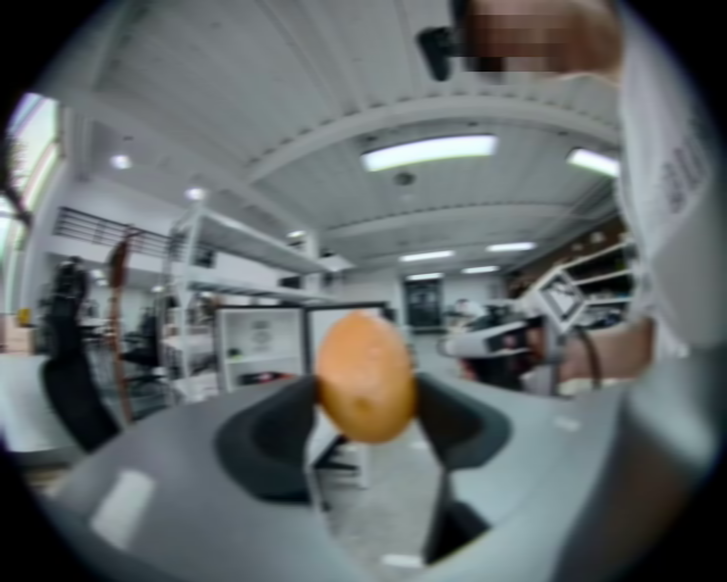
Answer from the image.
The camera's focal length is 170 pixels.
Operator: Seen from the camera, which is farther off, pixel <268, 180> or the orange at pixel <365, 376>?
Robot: pixel <268, 180>
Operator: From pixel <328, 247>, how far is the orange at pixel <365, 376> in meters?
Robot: 3.73
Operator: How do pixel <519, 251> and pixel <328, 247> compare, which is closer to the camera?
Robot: pixel <328, 247>
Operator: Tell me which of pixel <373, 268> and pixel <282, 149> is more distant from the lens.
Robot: pixel <373, 268>
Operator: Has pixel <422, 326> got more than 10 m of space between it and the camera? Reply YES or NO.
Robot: NO.
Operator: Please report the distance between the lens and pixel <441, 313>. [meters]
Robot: 5.35
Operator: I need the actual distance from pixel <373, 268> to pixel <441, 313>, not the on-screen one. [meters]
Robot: 2.69
